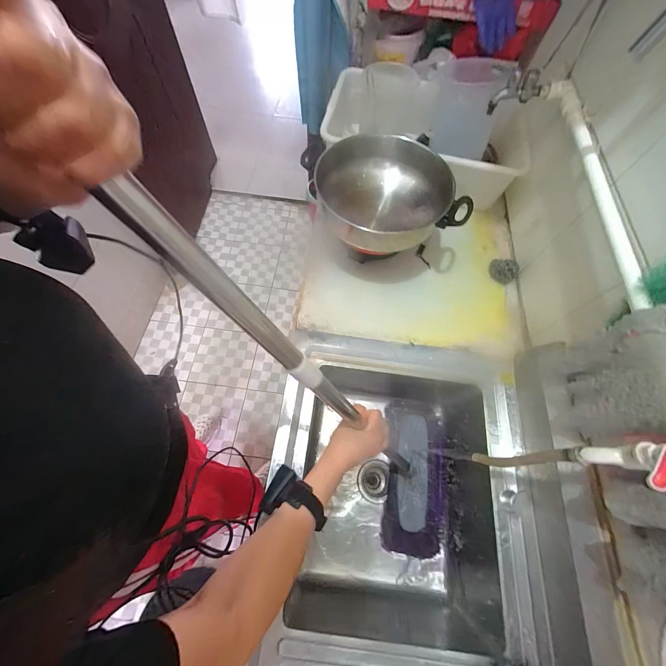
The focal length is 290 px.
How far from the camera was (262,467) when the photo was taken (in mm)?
1289

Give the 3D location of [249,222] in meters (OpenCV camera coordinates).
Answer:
(-0.553, -0.729, 1.919)

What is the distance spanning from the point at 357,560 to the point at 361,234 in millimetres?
833

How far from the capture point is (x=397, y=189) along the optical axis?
0.82m

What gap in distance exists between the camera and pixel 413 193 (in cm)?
79.0

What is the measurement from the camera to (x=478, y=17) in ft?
2.80

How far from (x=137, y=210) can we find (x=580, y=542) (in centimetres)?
77.4

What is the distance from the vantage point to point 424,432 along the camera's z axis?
0.89 meters

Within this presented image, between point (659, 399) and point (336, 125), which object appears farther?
point (336, 125)

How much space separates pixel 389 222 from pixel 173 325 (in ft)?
4.34

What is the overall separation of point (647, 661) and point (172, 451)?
2.384 feet

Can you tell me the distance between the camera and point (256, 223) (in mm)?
1915

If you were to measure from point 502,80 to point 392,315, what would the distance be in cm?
64.0

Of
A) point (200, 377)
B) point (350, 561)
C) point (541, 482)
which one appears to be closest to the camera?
point (541, 482)

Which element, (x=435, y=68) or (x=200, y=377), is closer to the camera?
(x=435, y=68)

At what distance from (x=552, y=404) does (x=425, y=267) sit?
17.94 inches

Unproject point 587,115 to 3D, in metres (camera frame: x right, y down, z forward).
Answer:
(0.571, -0.489, 0.653)

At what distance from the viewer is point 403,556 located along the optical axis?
0.76m

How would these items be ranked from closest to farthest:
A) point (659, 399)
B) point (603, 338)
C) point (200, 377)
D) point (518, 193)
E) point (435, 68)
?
point (659, 399)
point (603, 338)
point (518, 193)
point (435, 68)
point (200, 377)

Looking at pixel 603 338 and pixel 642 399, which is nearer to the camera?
pixel 642 399

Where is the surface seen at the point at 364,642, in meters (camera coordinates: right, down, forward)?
(0.056, 0.548, 0.515)

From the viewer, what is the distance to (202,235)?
1.83 meters

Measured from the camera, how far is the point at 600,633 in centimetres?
46.6
